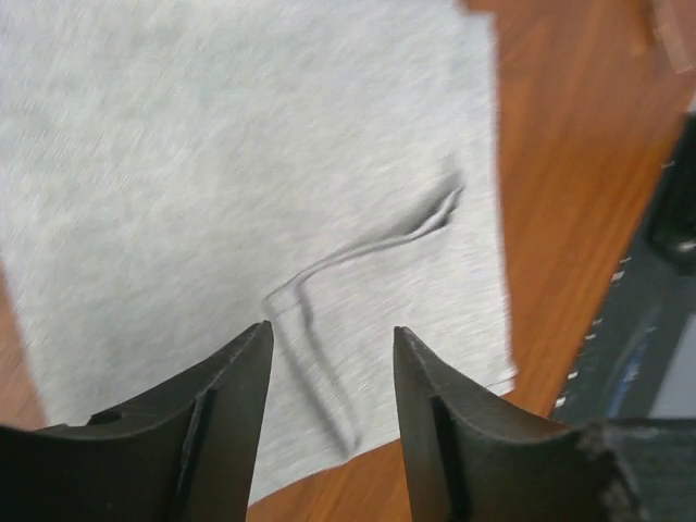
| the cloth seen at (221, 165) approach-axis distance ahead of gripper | 0.092 meters |
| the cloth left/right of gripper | left |
